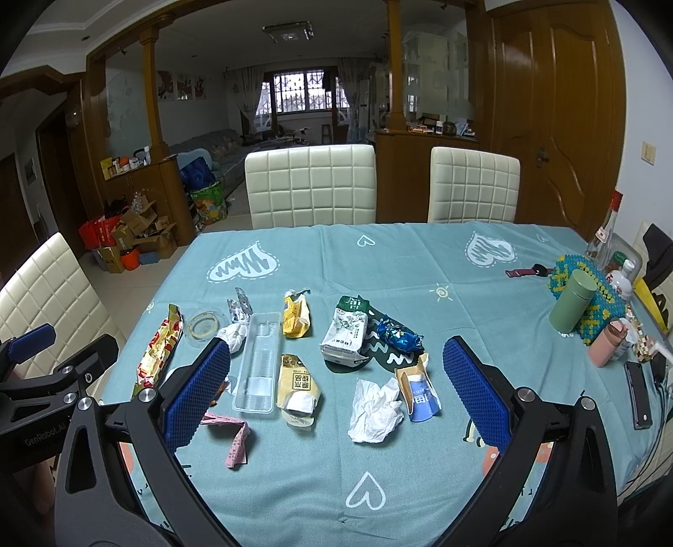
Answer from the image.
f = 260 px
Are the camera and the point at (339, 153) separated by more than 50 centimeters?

Yes

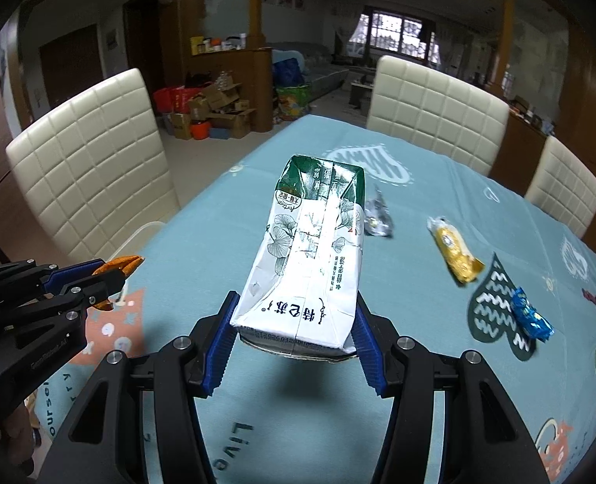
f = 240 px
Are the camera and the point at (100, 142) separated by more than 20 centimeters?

Yes

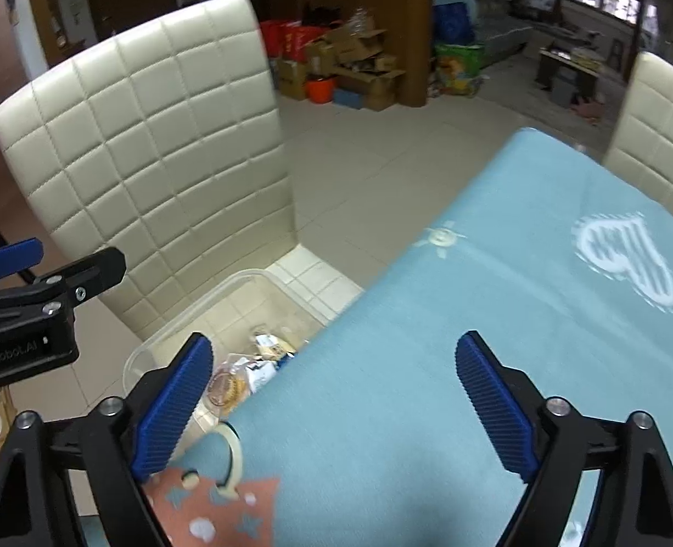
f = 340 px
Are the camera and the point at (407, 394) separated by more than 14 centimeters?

Yes

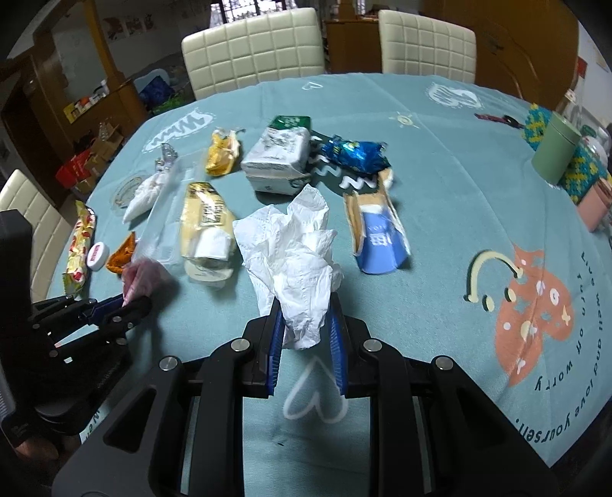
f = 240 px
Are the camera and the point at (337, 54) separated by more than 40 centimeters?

Yes

